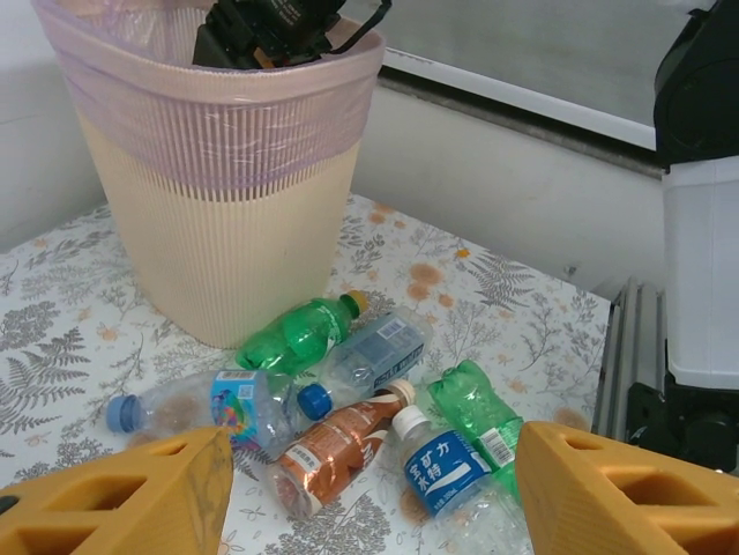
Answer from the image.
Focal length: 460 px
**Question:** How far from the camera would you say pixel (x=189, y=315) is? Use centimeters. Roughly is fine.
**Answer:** 47

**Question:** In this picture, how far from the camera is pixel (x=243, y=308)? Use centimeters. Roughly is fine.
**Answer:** 46

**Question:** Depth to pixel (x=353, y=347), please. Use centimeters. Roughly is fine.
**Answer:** 46

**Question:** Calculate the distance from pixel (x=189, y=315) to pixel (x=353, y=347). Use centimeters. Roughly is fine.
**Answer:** 18

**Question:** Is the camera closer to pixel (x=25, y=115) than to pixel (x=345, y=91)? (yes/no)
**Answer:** no

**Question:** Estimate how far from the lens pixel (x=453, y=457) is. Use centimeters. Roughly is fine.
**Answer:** 37

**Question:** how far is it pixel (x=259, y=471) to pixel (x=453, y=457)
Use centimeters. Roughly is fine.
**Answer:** 17

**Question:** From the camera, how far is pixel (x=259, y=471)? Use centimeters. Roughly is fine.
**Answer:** 40

